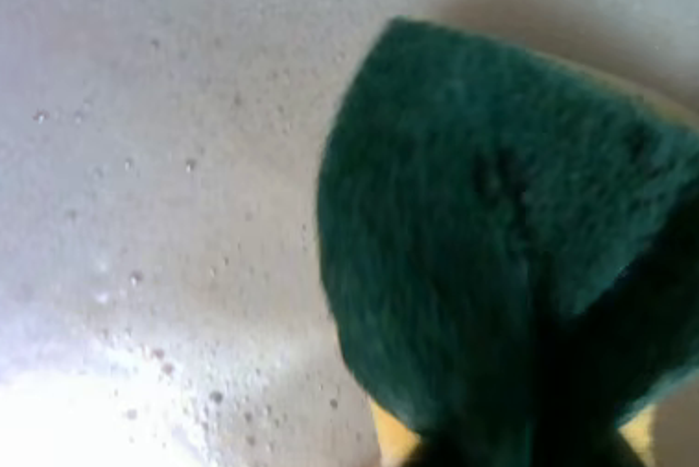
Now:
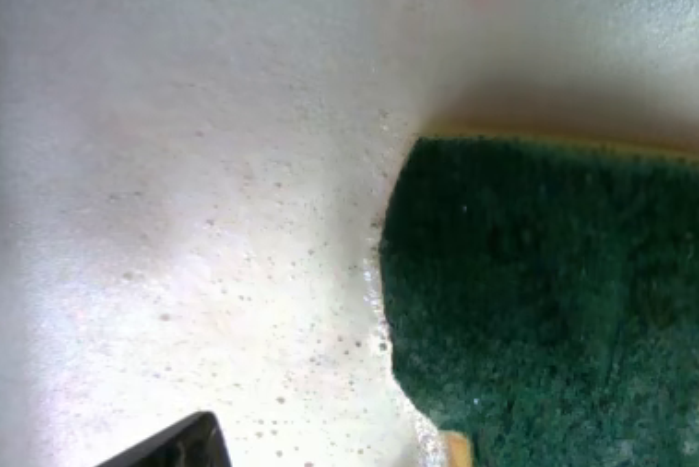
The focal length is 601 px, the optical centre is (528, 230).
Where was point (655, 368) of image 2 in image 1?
moved
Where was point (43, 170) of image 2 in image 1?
out of view
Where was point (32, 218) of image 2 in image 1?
out of view
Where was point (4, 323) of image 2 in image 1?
out of view
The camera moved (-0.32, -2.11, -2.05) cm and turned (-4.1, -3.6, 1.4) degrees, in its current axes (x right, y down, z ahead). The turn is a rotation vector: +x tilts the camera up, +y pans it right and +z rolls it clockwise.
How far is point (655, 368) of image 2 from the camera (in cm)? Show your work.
Match in image 1: it moved, so can't triangulate
Depth by eye ≈ 12.0 cm
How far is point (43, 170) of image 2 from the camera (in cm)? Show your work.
Match in image 1: out of view, so can't triangulate
Depth by eye ≈ 12.1 cm
